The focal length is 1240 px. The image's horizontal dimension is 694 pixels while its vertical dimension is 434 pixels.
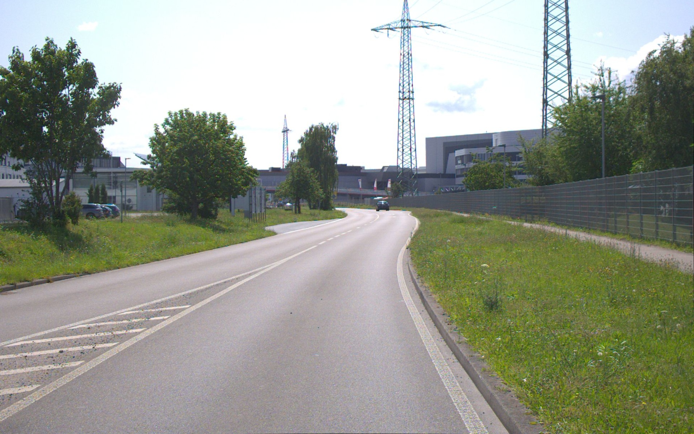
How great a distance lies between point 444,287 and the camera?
19.1 m

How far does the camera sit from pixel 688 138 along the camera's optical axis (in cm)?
5664

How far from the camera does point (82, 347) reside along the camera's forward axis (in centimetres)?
1315

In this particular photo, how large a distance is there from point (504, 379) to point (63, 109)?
111 ft

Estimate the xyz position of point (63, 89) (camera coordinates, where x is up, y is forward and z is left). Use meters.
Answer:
(4.05, 40.91, 9.28)

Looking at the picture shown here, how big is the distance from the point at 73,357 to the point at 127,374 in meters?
1.51

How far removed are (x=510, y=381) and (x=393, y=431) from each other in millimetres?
1644

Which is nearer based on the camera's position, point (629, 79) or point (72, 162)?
point (72, 162)

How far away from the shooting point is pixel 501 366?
1038 cm

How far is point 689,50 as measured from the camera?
6275cm

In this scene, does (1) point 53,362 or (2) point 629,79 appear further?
(2) point 629,79

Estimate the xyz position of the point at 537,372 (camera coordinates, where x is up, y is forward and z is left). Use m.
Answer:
(-1.24, 9.68, -1.51)

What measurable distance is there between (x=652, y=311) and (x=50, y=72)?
102ft

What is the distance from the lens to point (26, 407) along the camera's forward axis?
9230 millimetres

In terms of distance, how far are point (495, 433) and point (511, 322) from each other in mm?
4810

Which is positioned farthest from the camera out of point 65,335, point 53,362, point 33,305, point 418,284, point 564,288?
point 418,284

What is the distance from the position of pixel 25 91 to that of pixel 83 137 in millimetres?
2494

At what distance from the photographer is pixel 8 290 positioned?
72.5 ft

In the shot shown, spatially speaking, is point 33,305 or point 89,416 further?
point 33,305

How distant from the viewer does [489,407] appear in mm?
9169

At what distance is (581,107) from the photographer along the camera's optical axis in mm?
62703

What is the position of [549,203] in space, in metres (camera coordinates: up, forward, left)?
(0.50, 68.64, -11.33)

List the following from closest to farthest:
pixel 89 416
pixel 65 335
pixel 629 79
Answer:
pixel 89 416, pixel 65 335, pixel 629 79
